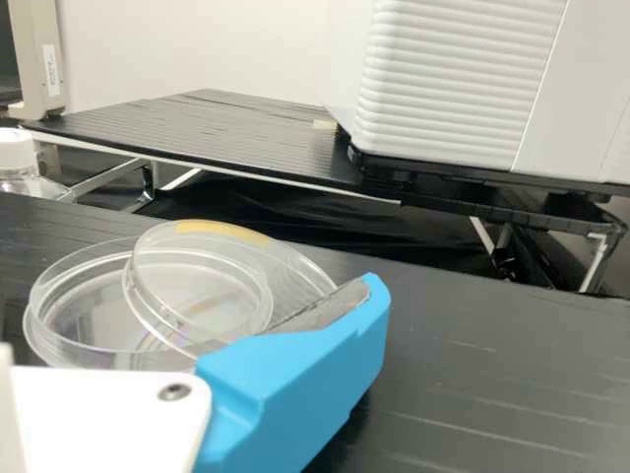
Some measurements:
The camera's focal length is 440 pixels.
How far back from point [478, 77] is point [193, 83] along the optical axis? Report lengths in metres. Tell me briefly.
0.949 m, approximately.

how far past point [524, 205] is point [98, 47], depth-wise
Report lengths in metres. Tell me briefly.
0.840 m.

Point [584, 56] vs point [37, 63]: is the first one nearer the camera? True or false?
true

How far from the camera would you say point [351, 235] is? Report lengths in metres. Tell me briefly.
It's about 0.868 m away.

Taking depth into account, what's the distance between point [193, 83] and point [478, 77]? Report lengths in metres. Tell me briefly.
About 1.106 m, straight-line.

